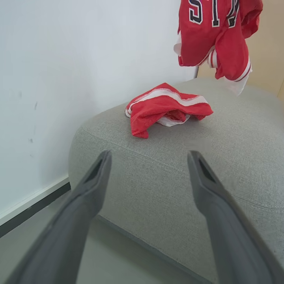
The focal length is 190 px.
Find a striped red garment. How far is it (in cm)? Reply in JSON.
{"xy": [167, 109], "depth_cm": 41.7}
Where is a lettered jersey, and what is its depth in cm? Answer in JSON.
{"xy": [214, 31], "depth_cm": 32.5}
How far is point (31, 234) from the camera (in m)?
0.54
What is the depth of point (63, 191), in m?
0.67
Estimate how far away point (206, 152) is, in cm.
40.8
